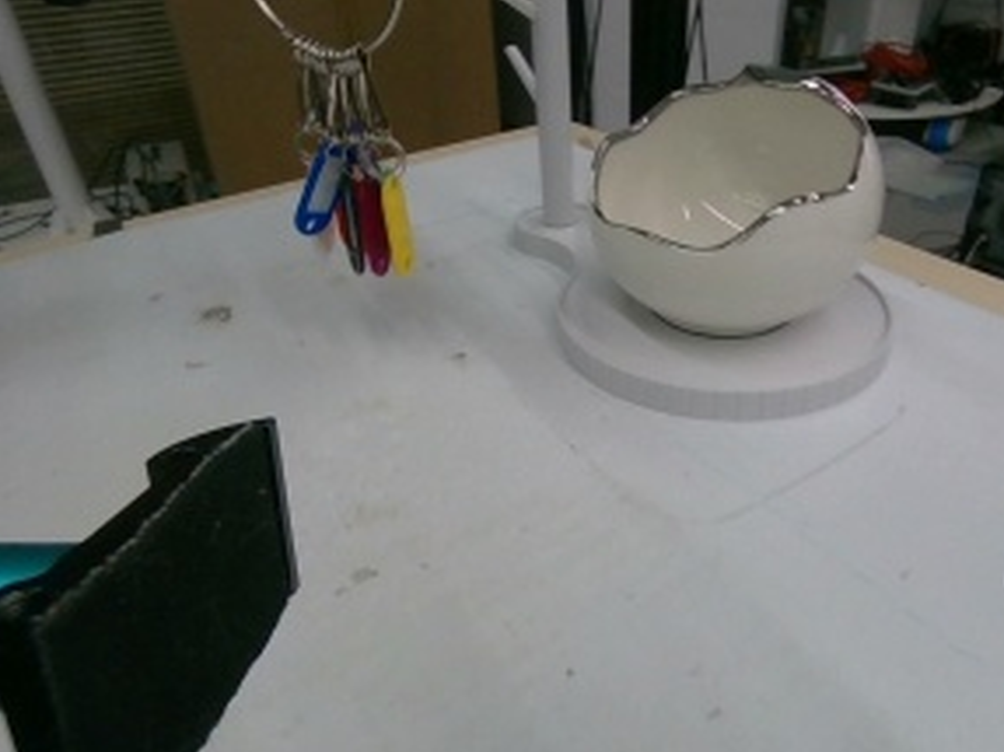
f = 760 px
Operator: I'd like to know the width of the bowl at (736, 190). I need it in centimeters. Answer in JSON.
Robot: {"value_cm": 12.6}
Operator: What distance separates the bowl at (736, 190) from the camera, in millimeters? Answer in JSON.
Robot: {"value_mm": 397}
